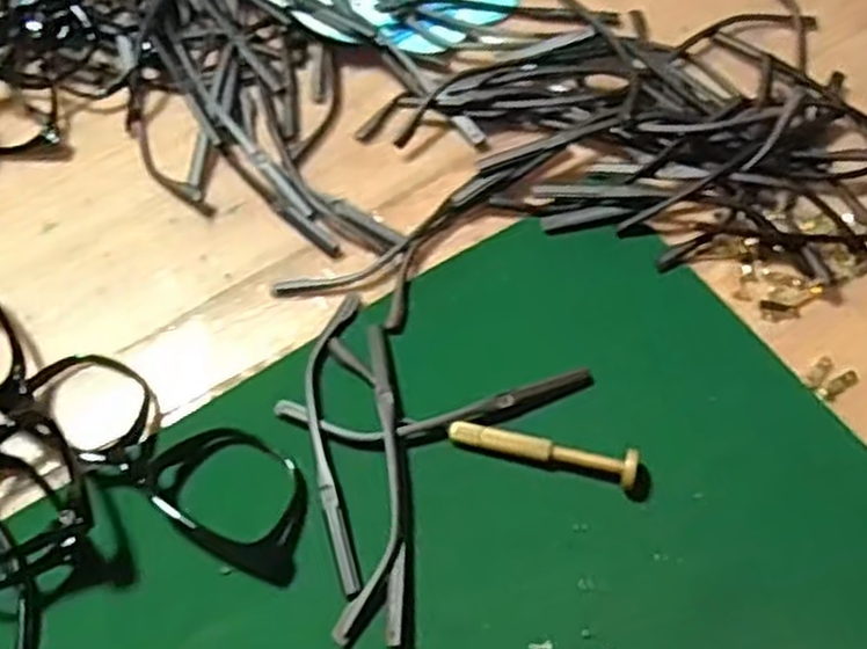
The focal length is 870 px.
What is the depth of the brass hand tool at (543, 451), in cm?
34.3
